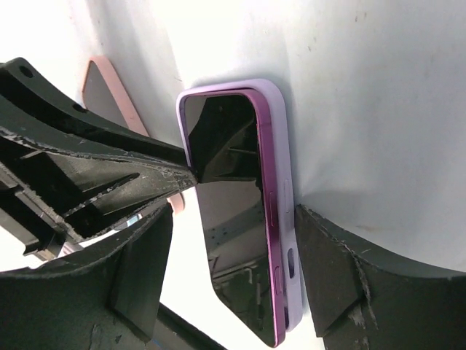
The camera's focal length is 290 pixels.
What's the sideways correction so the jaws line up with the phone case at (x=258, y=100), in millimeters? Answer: Roughly 11 millimeters right for the phone case at (x=258, y=100).
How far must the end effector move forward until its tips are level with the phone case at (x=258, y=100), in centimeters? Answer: 2.3 centimeters from the fingertips.
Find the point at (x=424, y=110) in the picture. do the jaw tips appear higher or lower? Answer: The jaw tips are lower in the picture.
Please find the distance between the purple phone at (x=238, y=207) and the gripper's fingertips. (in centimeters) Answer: I estimate 0.7 centimeters.
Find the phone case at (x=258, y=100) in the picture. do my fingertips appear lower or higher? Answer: In the picture, the fingertips appear lower than the phone case at (x=258, y=100).
